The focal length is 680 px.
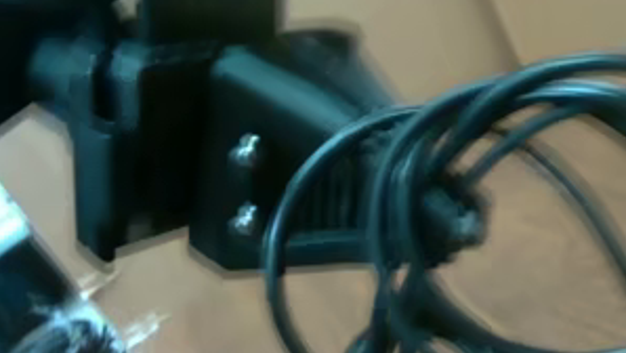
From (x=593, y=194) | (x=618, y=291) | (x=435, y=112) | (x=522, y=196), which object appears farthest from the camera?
(x=522, y=196)

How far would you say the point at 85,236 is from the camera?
209 mm

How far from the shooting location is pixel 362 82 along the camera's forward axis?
8.12 inches

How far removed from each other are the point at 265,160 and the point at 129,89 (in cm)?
4.0

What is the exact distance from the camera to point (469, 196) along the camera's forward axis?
0.174 m

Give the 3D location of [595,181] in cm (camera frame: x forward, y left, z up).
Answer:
(76.5, -33.0, -0.8)

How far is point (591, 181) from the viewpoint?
0.770 meters

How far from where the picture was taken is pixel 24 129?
38.27 inches

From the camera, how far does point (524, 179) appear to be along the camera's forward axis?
85.3 cm

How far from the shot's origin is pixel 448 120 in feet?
0.552

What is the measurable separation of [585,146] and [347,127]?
745 mm

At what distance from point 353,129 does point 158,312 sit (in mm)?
954

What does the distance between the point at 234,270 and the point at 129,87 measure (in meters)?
0.061

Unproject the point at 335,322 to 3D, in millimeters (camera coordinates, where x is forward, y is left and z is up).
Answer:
(817, -29, -168)

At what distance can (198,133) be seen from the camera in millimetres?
203

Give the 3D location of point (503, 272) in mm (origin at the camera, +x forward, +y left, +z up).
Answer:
(723, -204, -103)

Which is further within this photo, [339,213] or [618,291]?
[618,291]

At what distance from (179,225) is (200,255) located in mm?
11

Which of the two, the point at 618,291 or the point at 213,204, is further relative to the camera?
the point at 618,291

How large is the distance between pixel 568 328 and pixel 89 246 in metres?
0.508

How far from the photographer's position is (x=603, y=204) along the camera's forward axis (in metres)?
0.724

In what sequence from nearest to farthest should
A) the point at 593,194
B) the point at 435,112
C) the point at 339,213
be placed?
1. the point at 435,112
2. the point at 339,213
3. the point at 593,194

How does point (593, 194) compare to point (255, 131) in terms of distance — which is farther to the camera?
point (593, 194)
